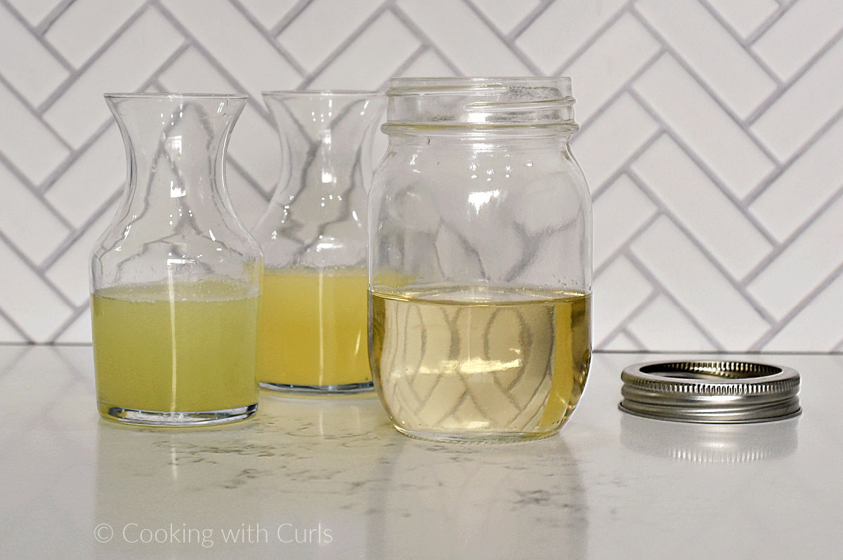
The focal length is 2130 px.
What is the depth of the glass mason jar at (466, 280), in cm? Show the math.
Endpoints: (480, 79), (478, 440)
Physical span ≈ 13.2 cm
Apparent span = sqrt((480 - 478)^2 + (440 - 79)^2) = 361 px
Distance from the camera = focal length * physical span / apparent span = 2130 * 13.2 / 361 = 77.9 cm
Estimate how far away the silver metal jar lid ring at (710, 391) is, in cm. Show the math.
Endpoints: (620, 391), (799, 391)
Physical span ≈ 6.8 cm
Apparent span = 799 - 620 = 179 px
Distance from the camera = focal length * physical span / apparent span = 2130 * 6.8 / 179 = 80.9 cm
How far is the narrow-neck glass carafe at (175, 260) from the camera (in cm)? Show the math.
Endpoints: (175, 95), (175, 427)
Physical span ≈ 12.3 cm
Apparent span = 427 - 95 = 332 px
Distance from the camera = focal length * physical span / apparent span = 2130 * 12.3 / 332 = 78.9 cm
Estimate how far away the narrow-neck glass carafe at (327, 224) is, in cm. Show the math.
Endpoints: (323, 90), (308, 394)
Physical span ≈ 12.1 cm
Apparent span = sqrt((323 - 308)^2 + (394 - 90)^2) = 304 px
Distance from the camera = focal length * physical span / apparent span = 2130 * 12.1 / 304 = 84.8 cm
